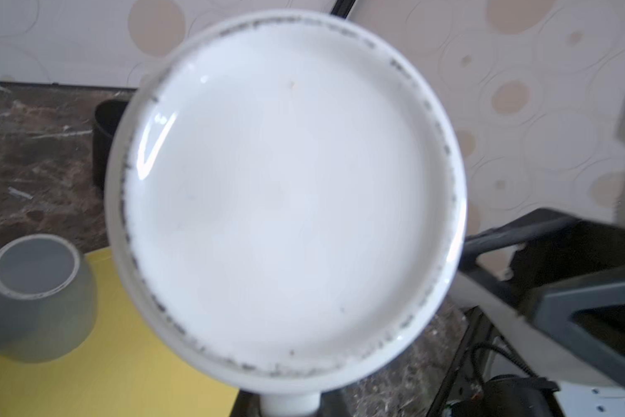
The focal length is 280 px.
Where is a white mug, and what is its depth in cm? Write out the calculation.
Location: (287, 185)
Endpoints: (166, 343), (407, 60)
Apparent size = √((407 - 166)² + (343 - 60)²) = 372 px
True size ≈ 7.1 cm
Depth = focal length · true size / apparent size = 280 · 7.1 / 372 = 5.3 cm
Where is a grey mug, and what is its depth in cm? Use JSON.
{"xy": [37, 302], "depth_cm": 20.2}
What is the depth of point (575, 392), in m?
0.322
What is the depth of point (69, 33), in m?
0.446
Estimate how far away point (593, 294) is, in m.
0.112
